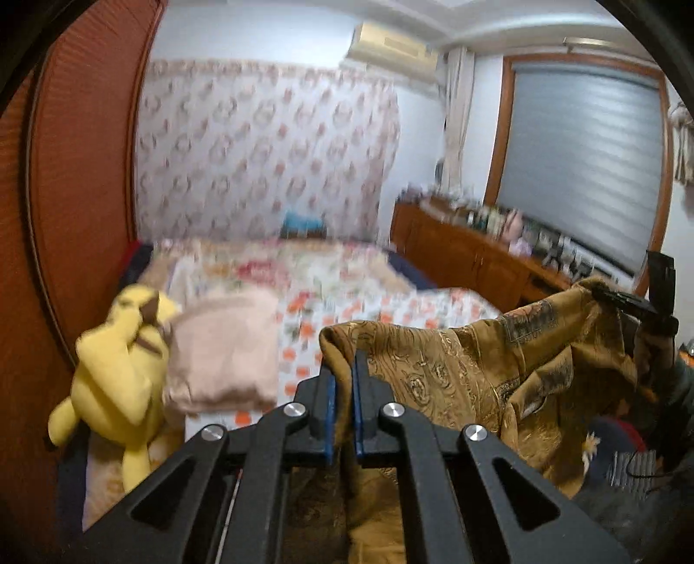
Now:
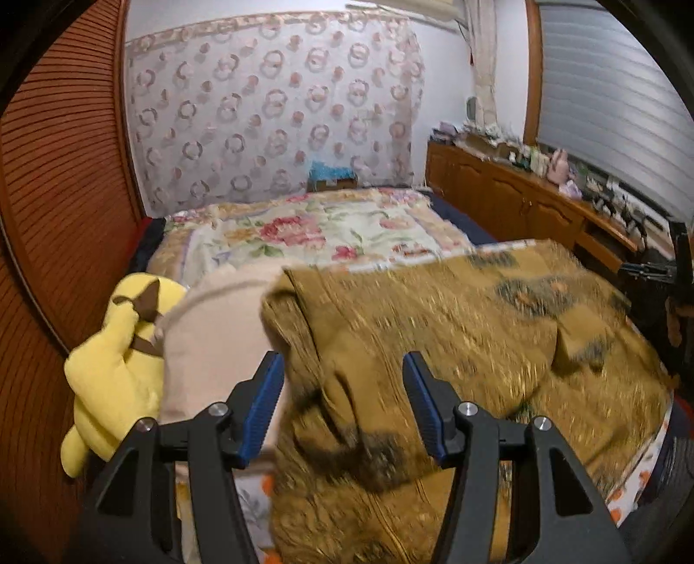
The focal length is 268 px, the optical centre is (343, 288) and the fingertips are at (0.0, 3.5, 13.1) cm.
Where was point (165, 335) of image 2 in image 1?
[173, 332]
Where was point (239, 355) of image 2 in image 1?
[233, 356]
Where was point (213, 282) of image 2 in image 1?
[213, 296]
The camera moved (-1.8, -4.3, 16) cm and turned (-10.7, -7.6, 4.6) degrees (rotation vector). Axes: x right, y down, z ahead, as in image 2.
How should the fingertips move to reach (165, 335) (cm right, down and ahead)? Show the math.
In image 1: (173, 332)
Lens distortion: noticeable, but triangulation still works here
With the camera's turn undone = (173, 332) rotated by (10.7, 7.6, -4.6) degrees = (223, 291)
Disparity in x = 223 − 165 = 58 px
Pixels from centre = 223 − 343 = -120 px
Depth = (focal length × move right − pixels from centre × move ahead) / disparity = (268 × (-1.8) − (-120) × 16) / 58 = (-482.4 − (-1920)) / 58 = 1437.6 / 58 = 24.8 cm
Right of the camera ≈ -19.9 cm
Down from the camera ≈ 5.3 cm
Offset = (right, down, depth) − fingertips = (-19.9, 5.3, 24.8) − (0.0, 3.5, 13.1) = (-19.9, 1.8, 11.7) cm
If I closed now, would that point be between the fingertips? no
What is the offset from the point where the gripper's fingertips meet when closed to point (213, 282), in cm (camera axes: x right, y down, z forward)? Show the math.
In image 1: (213, 296)
Lens distortion: too large to triangulate
Estimated depth ≈ 27.9 cm
Right of the camera ≈ -14.9 cm
Down from the camera ≈ -0.6 cm
Offset = (right, down, depth) − fingertips = (-14.9, -0.6, 27.9) − (0.0, 3.5, 13.1) = (-14.9, -4.1, 14.8) cm
If I closed now, would that point be between the fingertips? no
